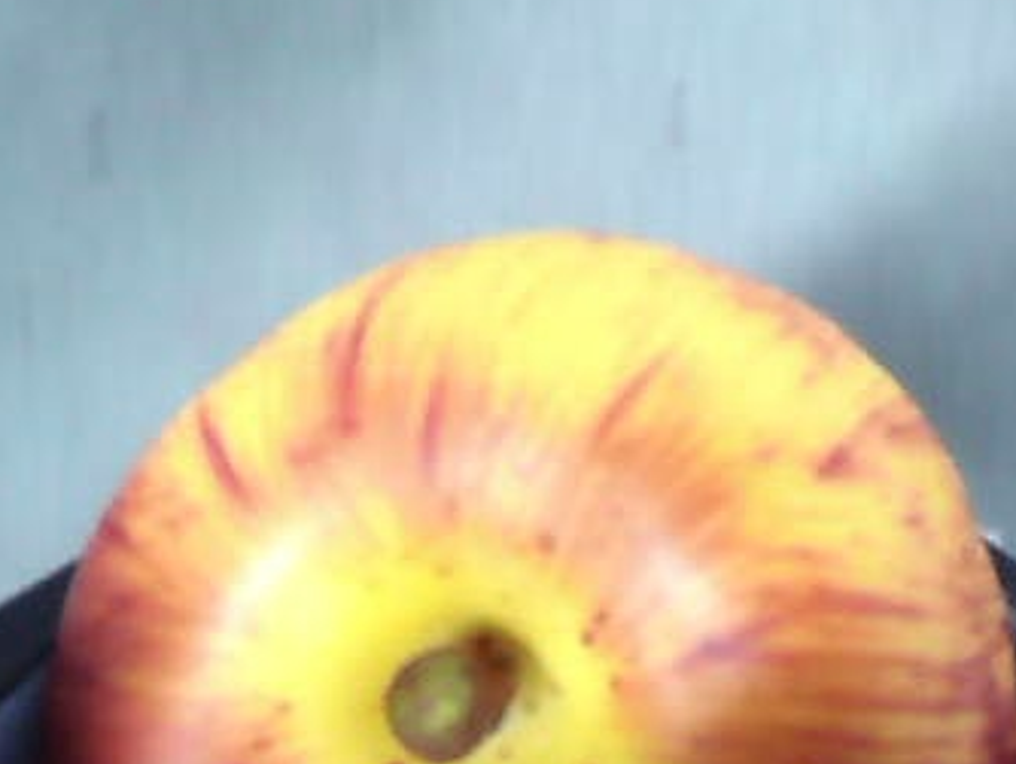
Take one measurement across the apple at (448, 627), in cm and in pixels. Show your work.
True size: about 6.6 cm
Opposite edges: (62, 627), (1008, 627)
Size in pixels = 1008 - 62 = 946 px
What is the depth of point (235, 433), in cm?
9.4
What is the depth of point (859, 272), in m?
0.300
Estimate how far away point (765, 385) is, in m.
0.091
